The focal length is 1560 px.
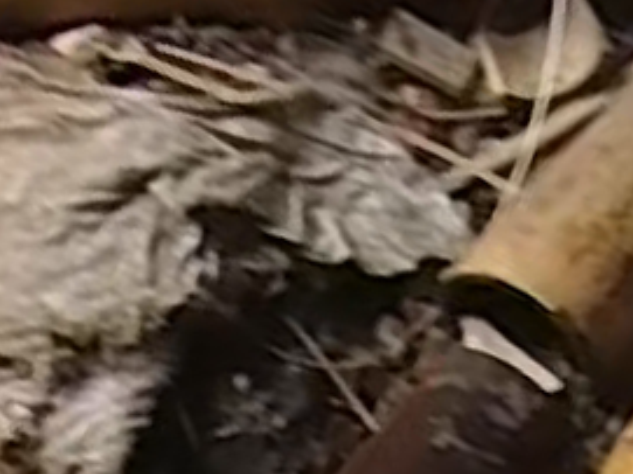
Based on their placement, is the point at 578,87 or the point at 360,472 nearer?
the point at 360,472

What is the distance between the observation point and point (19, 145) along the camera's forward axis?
690mm

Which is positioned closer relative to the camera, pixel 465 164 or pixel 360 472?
pixel 360 472

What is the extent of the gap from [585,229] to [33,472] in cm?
24.6

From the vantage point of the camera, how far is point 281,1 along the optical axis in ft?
2.583

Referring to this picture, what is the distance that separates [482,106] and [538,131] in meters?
0.050

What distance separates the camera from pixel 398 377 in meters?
0.672

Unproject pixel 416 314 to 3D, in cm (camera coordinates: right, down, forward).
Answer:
(4.4, 3.4, 68.3)

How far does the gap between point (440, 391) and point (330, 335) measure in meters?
0.095

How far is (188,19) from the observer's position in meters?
0.783

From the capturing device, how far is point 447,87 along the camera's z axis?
775 millimetres

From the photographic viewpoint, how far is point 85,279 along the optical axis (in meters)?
0.646

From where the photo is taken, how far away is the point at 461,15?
79.1 centimetres

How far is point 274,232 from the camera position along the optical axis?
0.667 m

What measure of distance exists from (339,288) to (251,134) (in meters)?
0.081

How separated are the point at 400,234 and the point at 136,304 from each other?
13.4 cm

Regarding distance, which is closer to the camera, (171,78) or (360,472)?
(360,472)

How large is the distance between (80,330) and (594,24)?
0.308 metres

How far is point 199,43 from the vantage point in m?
0.779

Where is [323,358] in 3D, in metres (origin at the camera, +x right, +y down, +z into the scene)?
(0.003, 0.052, 0.670)

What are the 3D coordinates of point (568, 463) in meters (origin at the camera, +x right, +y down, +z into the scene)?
(0.097, 0.088, 0.603)
